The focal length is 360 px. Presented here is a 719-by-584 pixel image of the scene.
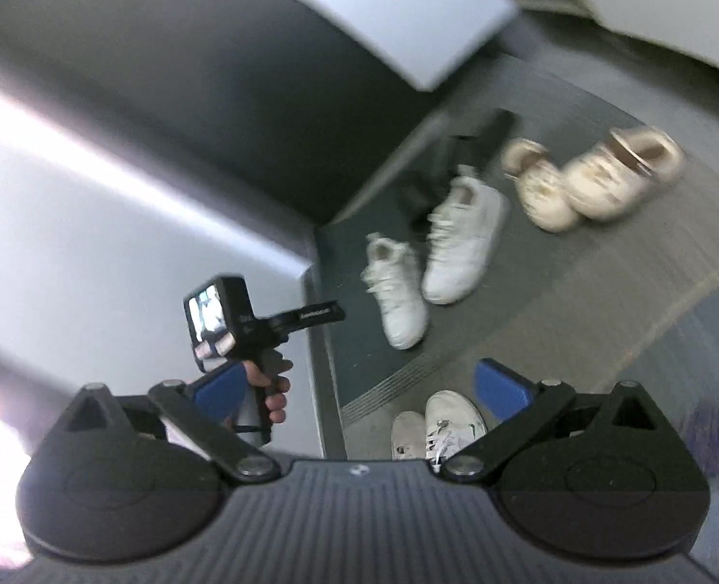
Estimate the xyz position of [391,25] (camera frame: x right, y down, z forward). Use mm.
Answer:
(80, -678, 727)

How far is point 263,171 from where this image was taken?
1.168 m

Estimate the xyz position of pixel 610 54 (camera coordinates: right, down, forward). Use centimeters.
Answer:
(65.1, -60.9, 59.5)

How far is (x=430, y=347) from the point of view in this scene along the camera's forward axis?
0.767 metres

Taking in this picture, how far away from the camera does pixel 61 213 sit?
2.169 ft

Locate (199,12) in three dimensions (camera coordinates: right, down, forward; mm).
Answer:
(-484, -834, 746)

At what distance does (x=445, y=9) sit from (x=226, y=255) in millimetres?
957

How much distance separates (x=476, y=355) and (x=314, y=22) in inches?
40.06

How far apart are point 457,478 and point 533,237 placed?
0.702m

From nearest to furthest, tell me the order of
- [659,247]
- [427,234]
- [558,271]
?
[659,247]
[558,271]
[427,234]

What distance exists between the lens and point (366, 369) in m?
0.897

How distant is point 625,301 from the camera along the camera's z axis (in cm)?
46.6

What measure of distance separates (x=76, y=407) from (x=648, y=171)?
2.204 ft

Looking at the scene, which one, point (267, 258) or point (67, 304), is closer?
point (67, 304)

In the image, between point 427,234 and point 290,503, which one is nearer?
point 290,503

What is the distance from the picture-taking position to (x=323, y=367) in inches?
39.32

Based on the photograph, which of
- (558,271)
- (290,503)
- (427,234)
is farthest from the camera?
(427,234)

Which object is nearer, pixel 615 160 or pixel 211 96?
pixel 615 160

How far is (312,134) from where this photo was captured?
110.9cm

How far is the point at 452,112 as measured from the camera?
40.55 inches

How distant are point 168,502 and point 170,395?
0.043 metres

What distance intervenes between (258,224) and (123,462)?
1082 millimetres

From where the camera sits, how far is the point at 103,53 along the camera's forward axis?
2.402 feet
